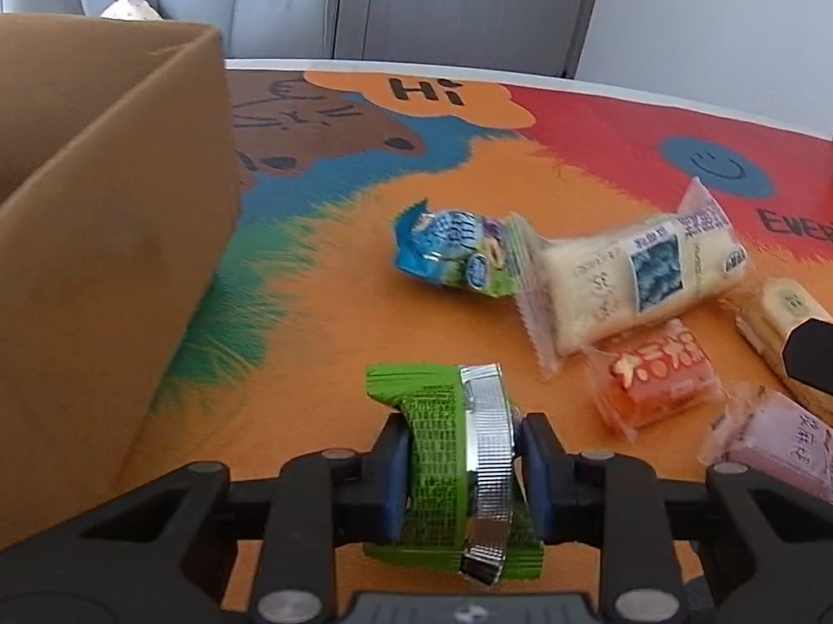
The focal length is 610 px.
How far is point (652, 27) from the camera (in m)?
1.468
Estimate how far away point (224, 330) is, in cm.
20.7
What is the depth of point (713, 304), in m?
0.273
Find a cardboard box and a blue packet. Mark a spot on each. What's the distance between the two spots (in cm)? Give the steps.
Cardboard box: at (32, 202), depth ≈ 9.2 cm
Blue packet: at (455, 250), depth ≈ 23.5 cm
Offset across the image ≈ 7.7 cm
Depth offset = 23.5 − 9.2 = 14.3 cm
Straight-line distance = √(offset across the image² + depth offset²) = √(7.7² + 14.3²) = 16.2 cm
